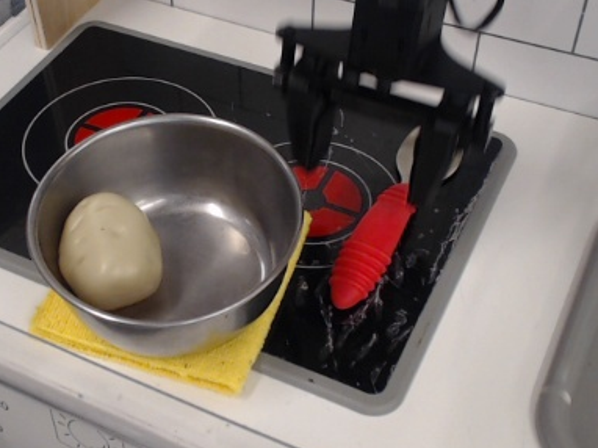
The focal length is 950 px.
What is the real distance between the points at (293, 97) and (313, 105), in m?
0.01
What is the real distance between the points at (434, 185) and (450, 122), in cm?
3.3
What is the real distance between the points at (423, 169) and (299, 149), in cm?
6.1
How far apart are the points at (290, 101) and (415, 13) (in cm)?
7.6
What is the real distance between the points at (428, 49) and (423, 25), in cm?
2.6
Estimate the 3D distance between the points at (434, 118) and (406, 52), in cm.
3.6
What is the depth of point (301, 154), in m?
0.45
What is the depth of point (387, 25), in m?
0.39
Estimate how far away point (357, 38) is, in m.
0.40
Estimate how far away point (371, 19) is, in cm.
39.0
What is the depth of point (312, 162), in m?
0.46
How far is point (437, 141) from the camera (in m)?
0.41
